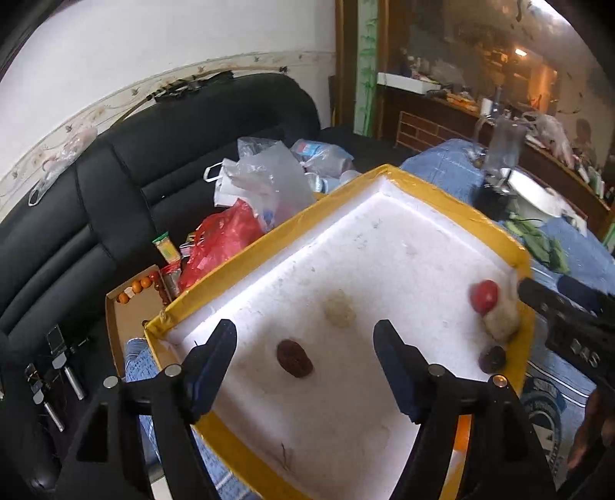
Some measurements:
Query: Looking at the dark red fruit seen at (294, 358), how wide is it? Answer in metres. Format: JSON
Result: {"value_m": 0.019}
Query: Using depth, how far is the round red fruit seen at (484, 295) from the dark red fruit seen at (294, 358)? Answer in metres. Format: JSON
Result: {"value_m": 0.181}
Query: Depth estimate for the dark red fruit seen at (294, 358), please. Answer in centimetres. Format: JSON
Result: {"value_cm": 15.0}
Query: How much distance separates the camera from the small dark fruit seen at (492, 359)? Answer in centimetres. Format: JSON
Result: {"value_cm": 14.1}
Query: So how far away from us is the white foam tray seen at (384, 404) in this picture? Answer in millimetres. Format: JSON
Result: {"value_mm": 139}
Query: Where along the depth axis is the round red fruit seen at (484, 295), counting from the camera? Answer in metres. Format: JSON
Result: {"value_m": 0.175}
